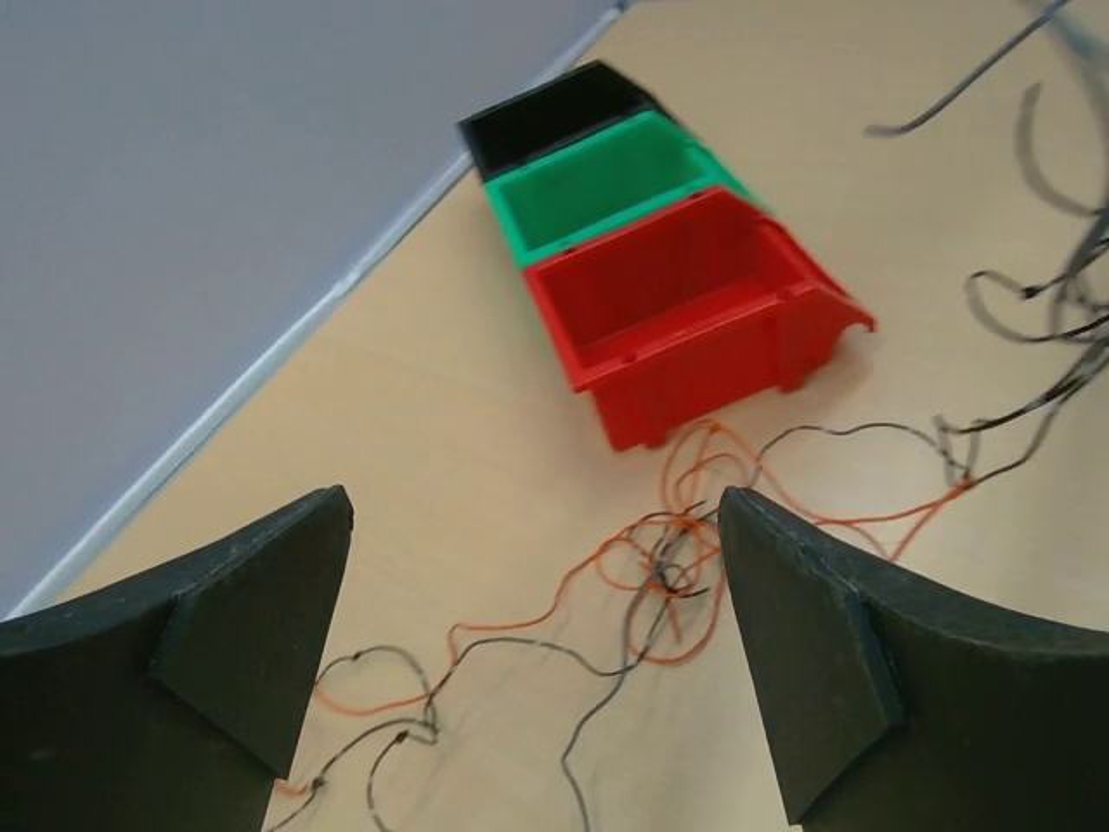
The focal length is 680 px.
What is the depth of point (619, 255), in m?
0.443
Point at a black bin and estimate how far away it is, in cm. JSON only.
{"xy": [586, 99], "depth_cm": 60.9}
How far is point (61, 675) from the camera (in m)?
0.065
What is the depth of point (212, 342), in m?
0.573
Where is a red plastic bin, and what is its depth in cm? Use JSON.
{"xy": [626, 307], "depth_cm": 47.4}
